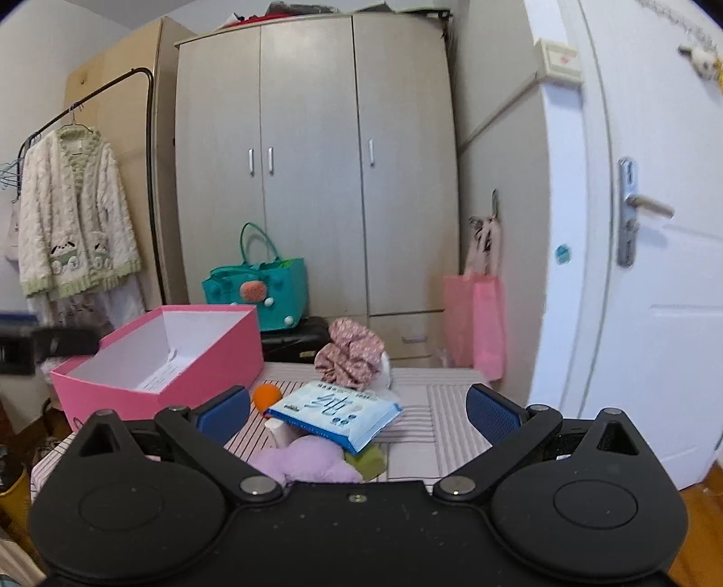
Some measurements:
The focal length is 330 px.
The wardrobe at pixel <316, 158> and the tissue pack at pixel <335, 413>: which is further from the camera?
The wardrobe
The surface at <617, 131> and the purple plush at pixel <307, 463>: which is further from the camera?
The surface at <617, 131>
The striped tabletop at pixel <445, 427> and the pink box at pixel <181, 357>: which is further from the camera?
The pink box
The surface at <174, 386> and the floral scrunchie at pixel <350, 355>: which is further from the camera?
The floral scrunchie at pixel <350, 355>
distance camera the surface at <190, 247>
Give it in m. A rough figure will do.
1.16 meters
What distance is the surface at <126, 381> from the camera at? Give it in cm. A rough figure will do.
44 centimeters
